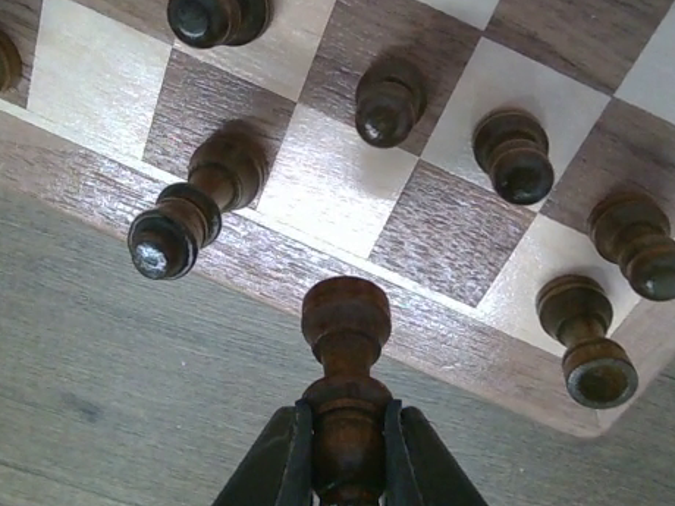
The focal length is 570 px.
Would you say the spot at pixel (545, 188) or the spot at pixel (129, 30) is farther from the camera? spot at pixel (129, 30)
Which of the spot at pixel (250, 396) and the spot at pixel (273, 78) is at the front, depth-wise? spot at pixel (273, 78)
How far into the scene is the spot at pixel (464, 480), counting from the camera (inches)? 2.6
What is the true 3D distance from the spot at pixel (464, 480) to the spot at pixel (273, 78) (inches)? 3.7
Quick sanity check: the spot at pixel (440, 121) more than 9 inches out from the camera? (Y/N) N
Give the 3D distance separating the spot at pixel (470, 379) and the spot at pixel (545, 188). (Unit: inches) 2.8
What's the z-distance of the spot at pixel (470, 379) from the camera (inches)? 6.2
